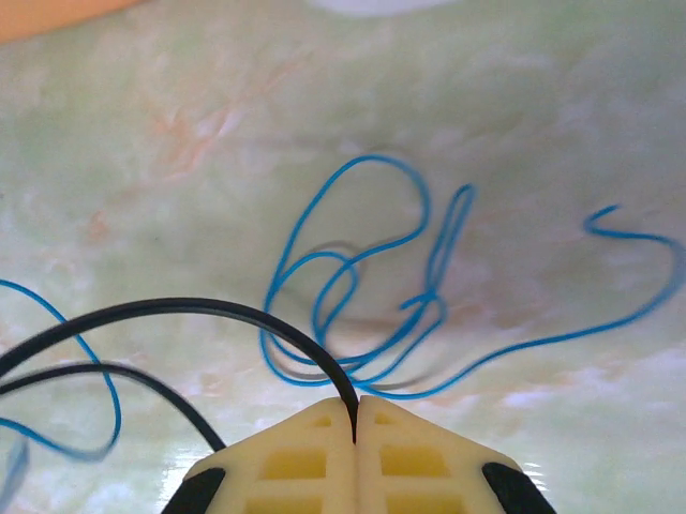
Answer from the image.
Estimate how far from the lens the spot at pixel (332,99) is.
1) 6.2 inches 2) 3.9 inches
1
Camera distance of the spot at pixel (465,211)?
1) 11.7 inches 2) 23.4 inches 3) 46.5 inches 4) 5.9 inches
4
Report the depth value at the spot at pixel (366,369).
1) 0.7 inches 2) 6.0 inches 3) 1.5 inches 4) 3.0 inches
2
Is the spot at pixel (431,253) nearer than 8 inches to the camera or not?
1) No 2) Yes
2
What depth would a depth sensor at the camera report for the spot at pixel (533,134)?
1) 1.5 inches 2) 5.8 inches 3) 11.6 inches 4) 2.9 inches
2
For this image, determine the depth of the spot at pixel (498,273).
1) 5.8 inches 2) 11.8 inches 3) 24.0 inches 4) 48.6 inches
1
